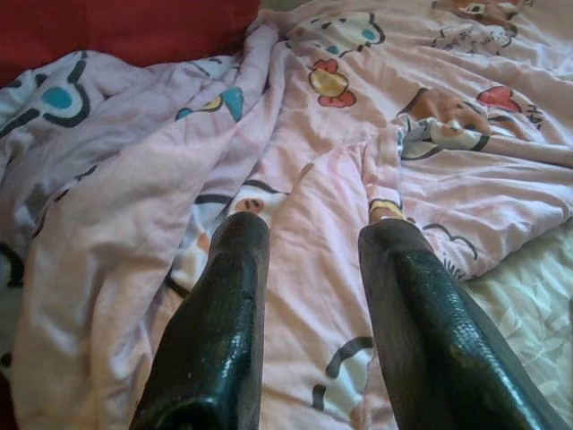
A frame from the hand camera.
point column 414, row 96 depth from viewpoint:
54.8 centimeters
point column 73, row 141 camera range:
33.1 centimeters
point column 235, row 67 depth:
52.1 centimeters
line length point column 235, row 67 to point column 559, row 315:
49.9 centimeters
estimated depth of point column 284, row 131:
49.1 centimeters
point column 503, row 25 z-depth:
76.8 centimeters
